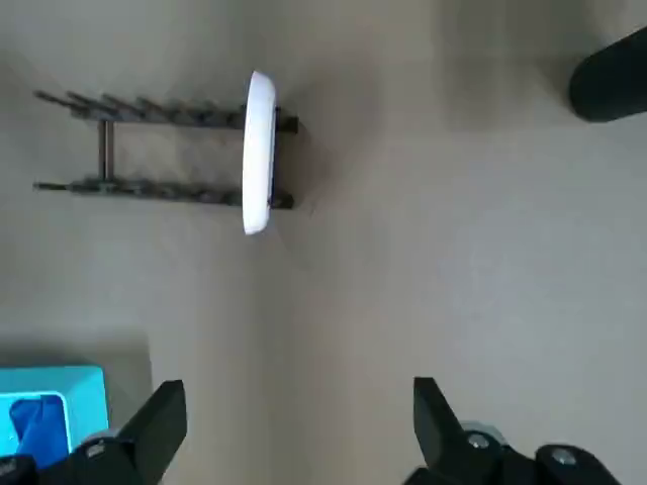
What's the depth of the IKEA plate at x=260, y=152 in this frame? Report lengths in millimetres. Just the number.

374

please estimate depth for the dish rack at x=153, y=191
Report lengths in millimetres. Just the number.

545

what is distance of the spot at pixel x=278, y=355 to the camera
Report lengths in millimetres. Just the number.

586

how far the spot at pixel x=401, y=133 from the dish rack at x=153, y=191
Report lengths in millimetres. Just the number.

357

